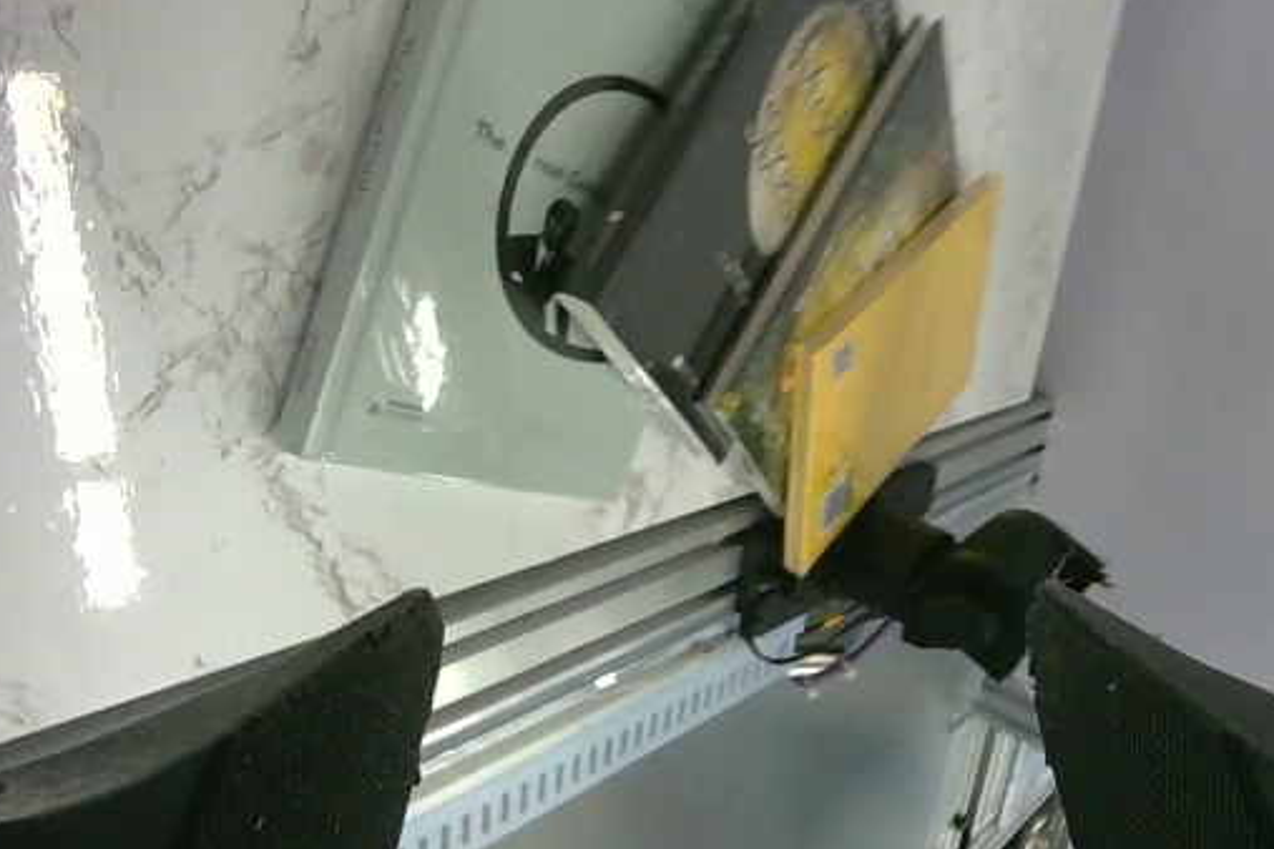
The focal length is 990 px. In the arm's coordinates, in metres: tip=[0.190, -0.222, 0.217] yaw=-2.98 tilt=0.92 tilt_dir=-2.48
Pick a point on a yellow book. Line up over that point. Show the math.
Yellow book: at (888, 360)
Going straight down, the gripper lands at: (149, 305)
Gap right in the picture ≈ 0.330 m
Gap up in the picture ≈ -0.105 m
Picture right, in the arm's axes = (cos(yaw), sin(yaw)) = (cos(-2.98), sin(-2.98)) = (-0.987, -0.161)
Picture up, in the arm's axes = (-sin(yaw), cos(yaw)) = (0.161, -0.987)
Move = gap right × picture right + gap up × picture up = 0.330 × (-0.987, -0.161) + (-0.105) × (0.161, -0.987) = (-0.343, 0.051) m
Goal = tip + move = (0.190, -0.222) + (-0.343, 0.051) = (-0.153, -0.171) m
Length of the move = √((-0.343)² + 0.051²) = 0.347 m
Lined up before the move (within 0.02 m)? 0.347 ≥ 0.02, so no
